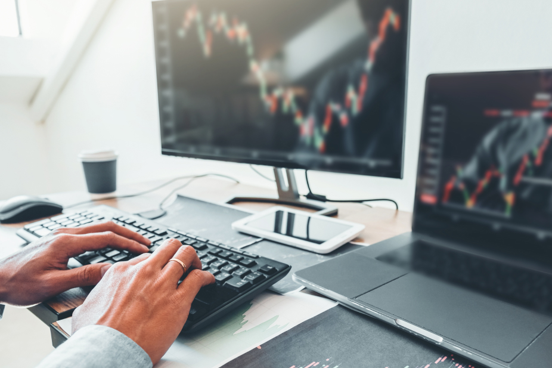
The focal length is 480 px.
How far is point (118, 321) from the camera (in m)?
0.527
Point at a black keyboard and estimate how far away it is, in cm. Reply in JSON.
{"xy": [211, 253], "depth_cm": 67.3}
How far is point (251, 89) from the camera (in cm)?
93.8
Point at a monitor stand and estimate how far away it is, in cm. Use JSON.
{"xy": [289, 194], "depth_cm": 103.5}
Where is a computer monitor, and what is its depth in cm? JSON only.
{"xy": [288, 74], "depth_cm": 89.4}
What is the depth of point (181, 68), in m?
1.012
